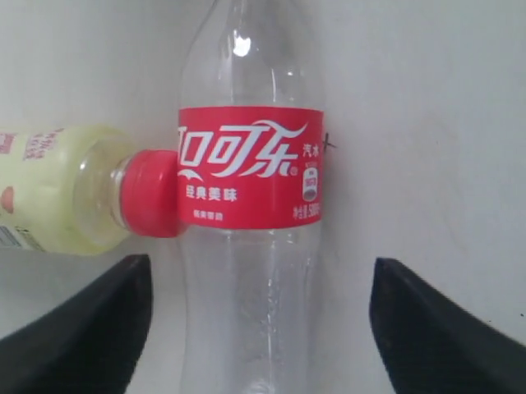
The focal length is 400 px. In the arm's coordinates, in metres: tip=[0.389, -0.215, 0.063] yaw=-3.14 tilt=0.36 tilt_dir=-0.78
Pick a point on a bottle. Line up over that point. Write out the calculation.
Bottle: pixel (251, 114)
Where the gripper would land: (309, 225)
Gap right in the picture ≈ -0.012 m
Gap up in the picture ≈ 0.052 m
Picture right, in the arm's axes = (cos(yaw), sin(yaw)) = (cos(-3.14), sin(-3.14)) = (-1.000, -0.002)
Picture up, in the arm's axes = (-sin(yaw), cos(yaw)) = (0.002, -1.000)
Move = gap right × picture right + gap up × picture up = -0.012 × (-1.000, -0.002) + 0.052 × (0.002, -1.000) = (0.012, -0.052) m
New position = tip + move = (0.389, -0.215) + (0.012, -0.052) = (0.401, -0.267) m
Distance to move = √(0.012² + (-0.052)²) = 0.053 m
Lined up before the move (within 0.02 m)? 0.053 ≥ 0.02, so no
